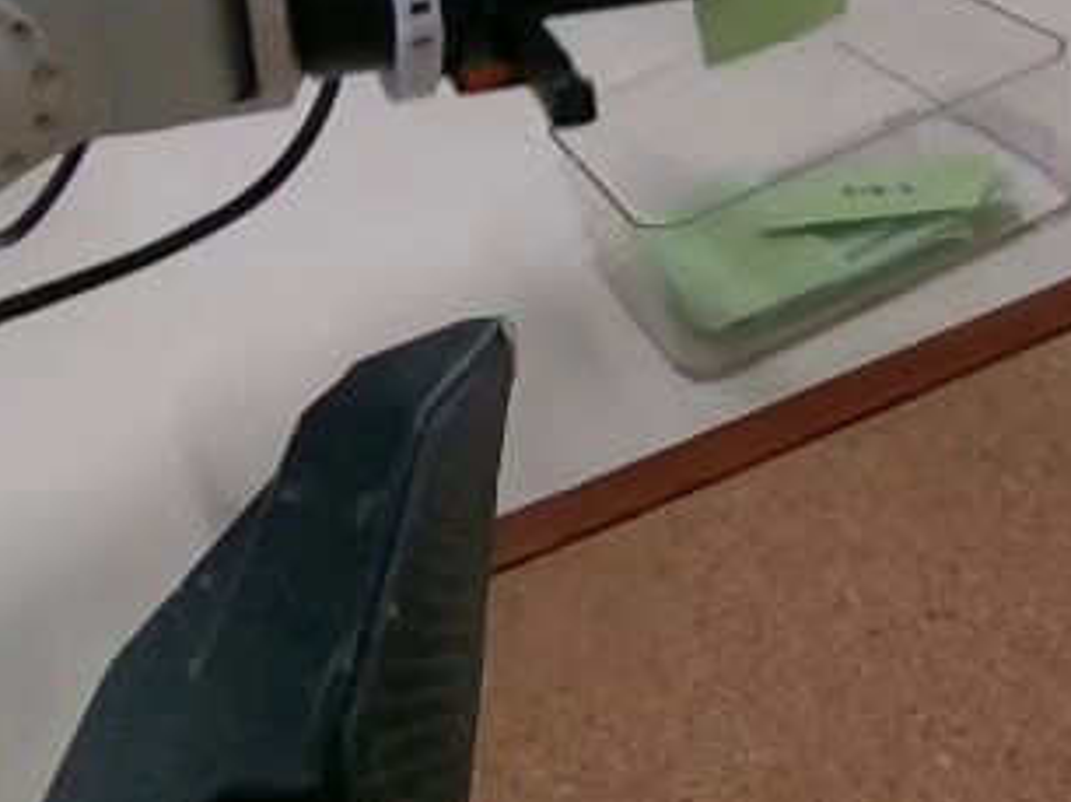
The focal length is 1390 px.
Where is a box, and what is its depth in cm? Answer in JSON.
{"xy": [768, 194], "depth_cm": 45.5}
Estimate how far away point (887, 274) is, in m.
0.419
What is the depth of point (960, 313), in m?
0.402
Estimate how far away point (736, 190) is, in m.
0.486
